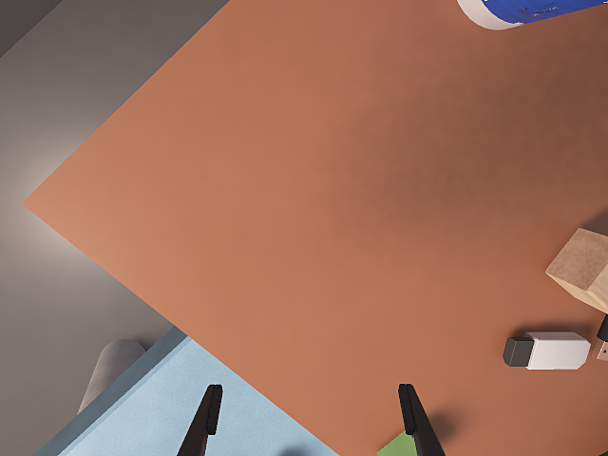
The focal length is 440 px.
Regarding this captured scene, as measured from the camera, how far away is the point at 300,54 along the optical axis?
186 millimetres

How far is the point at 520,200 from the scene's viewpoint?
0.758 feet

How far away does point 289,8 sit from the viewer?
0.181 meters

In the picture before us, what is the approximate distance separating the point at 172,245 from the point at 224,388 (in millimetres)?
78

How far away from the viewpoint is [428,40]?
198 millimetres

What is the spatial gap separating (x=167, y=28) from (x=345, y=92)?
686mm

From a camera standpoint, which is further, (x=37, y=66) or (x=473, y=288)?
(x=37, y=66)

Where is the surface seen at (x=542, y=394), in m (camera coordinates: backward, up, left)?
(-0.271, -0.103, -0.147)

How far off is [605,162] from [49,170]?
2.689ft

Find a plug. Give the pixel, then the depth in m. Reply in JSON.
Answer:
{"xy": [546, 351], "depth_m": 0.249}

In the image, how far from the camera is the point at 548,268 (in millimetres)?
244

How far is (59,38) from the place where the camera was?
2.396 ft

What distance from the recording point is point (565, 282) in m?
0.233

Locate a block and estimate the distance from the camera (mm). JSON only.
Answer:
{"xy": [583, 268], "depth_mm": 227}

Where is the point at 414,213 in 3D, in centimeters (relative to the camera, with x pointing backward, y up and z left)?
(-21.8, 0.7, -5.5)

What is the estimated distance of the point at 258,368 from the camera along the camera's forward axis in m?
0.220

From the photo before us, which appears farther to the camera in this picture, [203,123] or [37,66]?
[37,66]

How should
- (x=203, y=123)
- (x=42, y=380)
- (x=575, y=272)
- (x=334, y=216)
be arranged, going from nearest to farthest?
(x=203, y=123), (x=334, y=216), (x=575, y=272), (x=42, y=380)

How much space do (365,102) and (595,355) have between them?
21.1 centimetres
